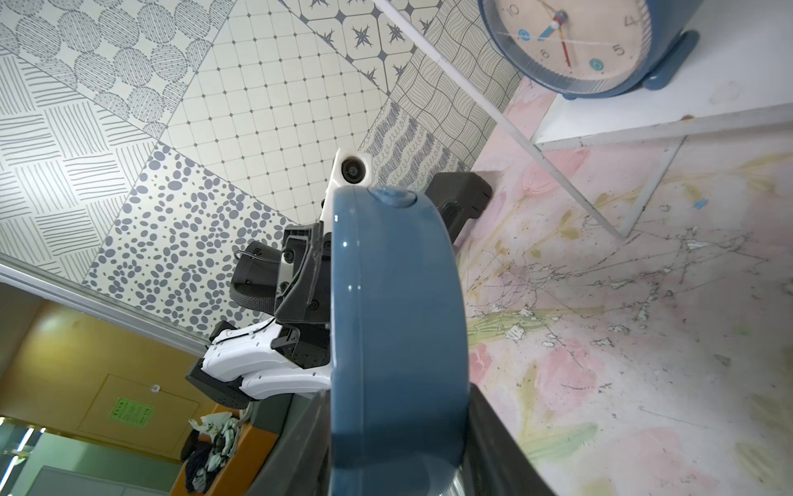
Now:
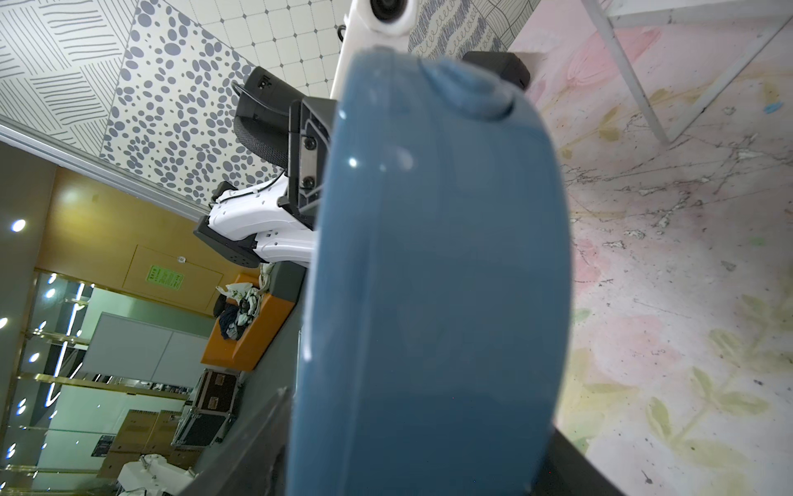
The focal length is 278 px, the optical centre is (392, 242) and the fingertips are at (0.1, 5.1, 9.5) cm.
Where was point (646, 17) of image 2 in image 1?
[562, 143]
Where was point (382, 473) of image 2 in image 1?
out of view
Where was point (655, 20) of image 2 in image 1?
[570, 145]
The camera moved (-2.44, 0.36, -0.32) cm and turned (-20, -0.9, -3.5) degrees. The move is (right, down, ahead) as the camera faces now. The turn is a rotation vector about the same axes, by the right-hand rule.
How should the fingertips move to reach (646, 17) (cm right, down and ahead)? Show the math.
Same point in image 1: (562, 143)
Lens distortion: small, but non-square pixels can throw off triangulation
Estimated depth: about 18.4 cm
Right of the camera: about 16.9 cm
Down from the camera: about -13.9 cm
From the fingertips = (right, down, depth) - fingertips = (16.9, -13.9, 18.4) - (0.1, 5.1, 9.5) = (16.8, -19.0, 8.9) cm
Would the fingertips close on that exact spot? no
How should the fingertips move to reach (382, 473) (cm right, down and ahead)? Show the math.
Same point in image 1: out of view, so can't triangulate
Estimated depth: about 5.2 cm
Right of the camera: about -0.2 cm
Down from the camera: about 4.0 cm
From the fingertips = (right, down, depth) - fingertips = (-0.2, 4.0, 5.2) - (0.1, 5.1, 9.5) = (-0.3, -1.1, -4.3) cm
Would the fingertips close on that exact spot? no
